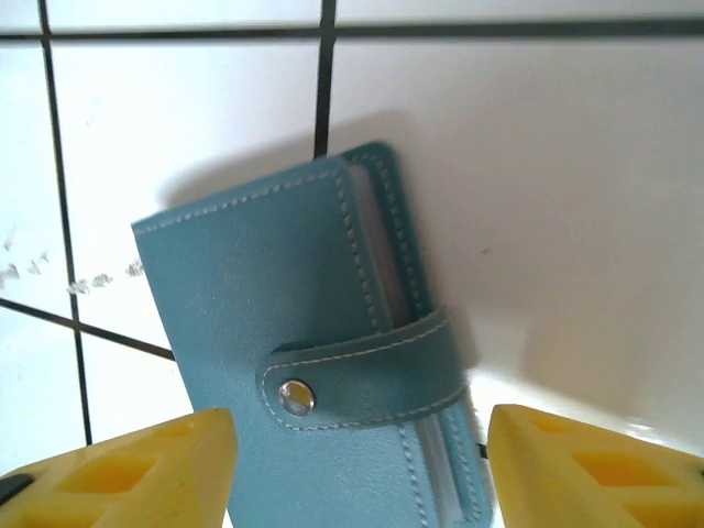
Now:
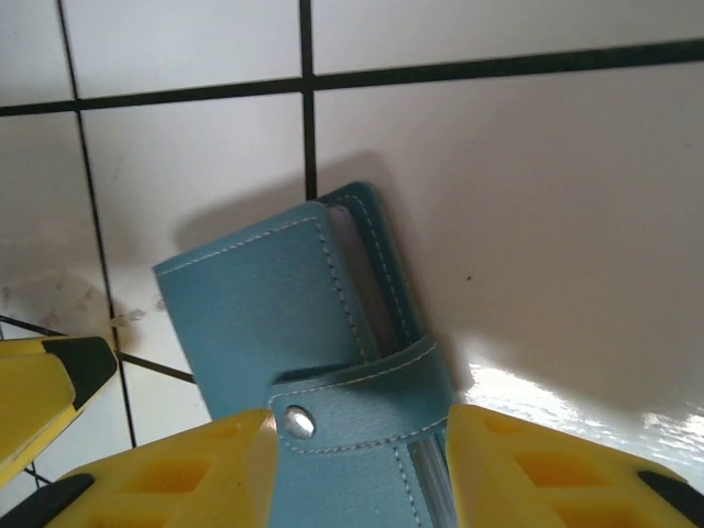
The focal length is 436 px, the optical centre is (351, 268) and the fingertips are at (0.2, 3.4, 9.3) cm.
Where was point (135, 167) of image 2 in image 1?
[113, 116]
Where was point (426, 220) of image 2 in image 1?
[448, 188]
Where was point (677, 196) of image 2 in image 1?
out of view
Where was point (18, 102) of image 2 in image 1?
out of view
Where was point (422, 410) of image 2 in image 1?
[433, 385]
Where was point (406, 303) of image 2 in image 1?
[420, 273]
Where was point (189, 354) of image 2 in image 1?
[168, 322]
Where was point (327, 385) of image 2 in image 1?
[332, 356]
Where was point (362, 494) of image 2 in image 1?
[360, 474]
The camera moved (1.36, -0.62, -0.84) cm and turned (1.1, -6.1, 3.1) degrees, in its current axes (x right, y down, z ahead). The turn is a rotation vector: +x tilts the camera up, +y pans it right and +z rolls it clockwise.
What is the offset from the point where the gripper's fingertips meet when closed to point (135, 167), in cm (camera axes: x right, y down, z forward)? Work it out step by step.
Match in image 1: (113, 116)
Lens distortion: small
Without the rotation = (113, 116) rotated by (-1.1, 6.1, -3.1) degrees = (164, 144)
Shift in x = 164 - 135 = 29 px
Pixels from centre = 164 - 351 = -187 px
Depth = (focal length × move right - pixels from centre × move ahead) / shift = (436 × 1.36 - (-187) × (-0.84)) / 29 = (592.96 - 157.08) / 29 = 435.88 / 29 = 15.0 cm
Right of the camera = (x - centre x) × depth / focal length = (135 - 351) × 15.0 / 436 = -7.4 cm
Down from the camera = (y - centre y) × depth / focal length = (167 - 268) × 15.0 / 436 = -3.5 cm
Offset = (right, down, depth) - fingertips = (-7.4, -3.5, 15.0) - (0.2, 3.4, 9.3) = (-7.6, -6.9, 5.7) cm
Would closing now pinch that exact spot? no
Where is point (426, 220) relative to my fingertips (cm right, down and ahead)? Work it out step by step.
Match in image 1: (448, 188)
Lens distortion: small
Without the rotation = (448, 188) rotated by (-1.1, 6.1, -3.1) degrees = (493, 188)
Shift in x = 493 - 426 = 67 px
Pixels from centre = 493 - 351 = 142 px
Depth = (focal length × move right - pixels from centre × move ahead) / shift = (436 × 1.36 - 142 × (-0.84)) / 67 = (592.96 - (-119.28)) / 67 = 712.24 / 67 = 10.6 cm
Right of the camera = (x - centre x) × depth / focal length = (426 - 351) × 10.6 / 436 = 1.8 cm
Down from the camera = (y - centre y) × depth / focal length = (220 - 268) × 10.6 / 436 = -1.2 cm
Offset = (right, down, depth) - fingertips = (1.8, -1.2, 10.6) - (0.2, 3.4, 9.3) = (1.6, -4.6, 1.3) cm
Would closing now pinch that exact spot? no
